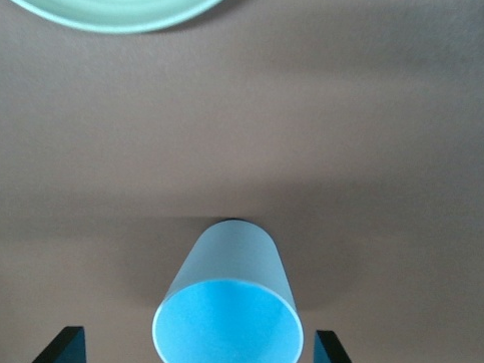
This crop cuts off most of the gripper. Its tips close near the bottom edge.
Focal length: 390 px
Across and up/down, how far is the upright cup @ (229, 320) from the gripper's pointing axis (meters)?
0.014 m to the right and 0.022 m down.
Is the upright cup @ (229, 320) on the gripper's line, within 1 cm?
Nope.
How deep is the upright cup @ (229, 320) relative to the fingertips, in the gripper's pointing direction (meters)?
About 0.090 m.
